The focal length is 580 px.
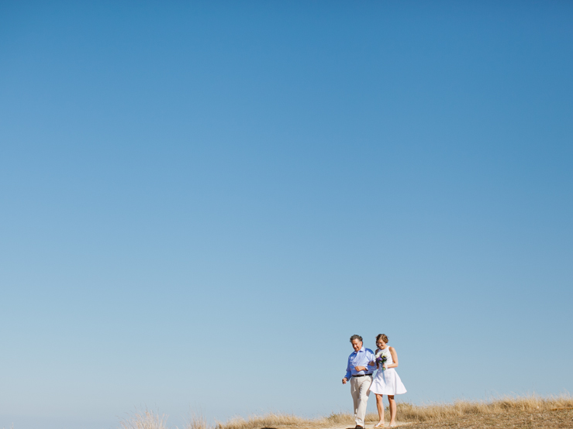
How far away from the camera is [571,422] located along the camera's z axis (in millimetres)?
10428

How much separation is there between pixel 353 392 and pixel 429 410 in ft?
16.1

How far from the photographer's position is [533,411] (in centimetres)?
1288

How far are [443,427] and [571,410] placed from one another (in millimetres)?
2850

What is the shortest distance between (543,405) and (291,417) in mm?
7706

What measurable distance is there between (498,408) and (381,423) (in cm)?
456

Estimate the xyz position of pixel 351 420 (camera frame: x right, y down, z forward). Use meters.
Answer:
(2.05, 6.49, 17.87)

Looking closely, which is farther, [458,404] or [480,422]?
[458,404]

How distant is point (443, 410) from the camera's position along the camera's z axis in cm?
1725

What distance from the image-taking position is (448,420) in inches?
520

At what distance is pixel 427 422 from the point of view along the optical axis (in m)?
13.5

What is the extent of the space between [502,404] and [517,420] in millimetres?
5970

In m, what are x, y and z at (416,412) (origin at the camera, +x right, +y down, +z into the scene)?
(4.08, 6.23, 17.72)

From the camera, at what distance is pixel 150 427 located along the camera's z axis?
55.4ft

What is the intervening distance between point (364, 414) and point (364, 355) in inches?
59.2

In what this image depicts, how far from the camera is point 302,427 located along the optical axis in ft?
54.5

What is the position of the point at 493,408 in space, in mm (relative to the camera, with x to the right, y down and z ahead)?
(6112, 5754, 16597)

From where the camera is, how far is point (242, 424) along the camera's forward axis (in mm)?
18258

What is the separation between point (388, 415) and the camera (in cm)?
1846

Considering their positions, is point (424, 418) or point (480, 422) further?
point (424, 418)
